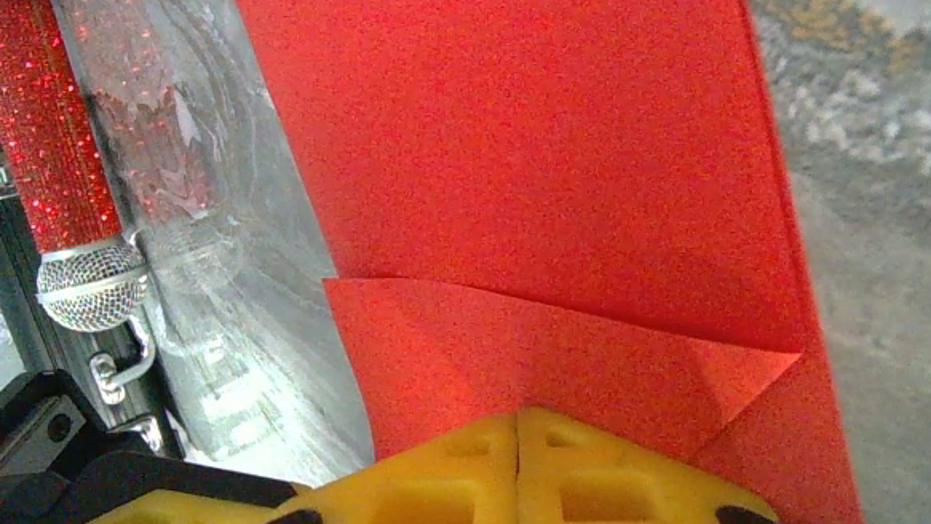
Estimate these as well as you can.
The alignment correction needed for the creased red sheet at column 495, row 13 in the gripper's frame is 0.003m to the left and 0.061m up.
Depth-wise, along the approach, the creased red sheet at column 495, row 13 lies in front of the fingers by 0.006m.
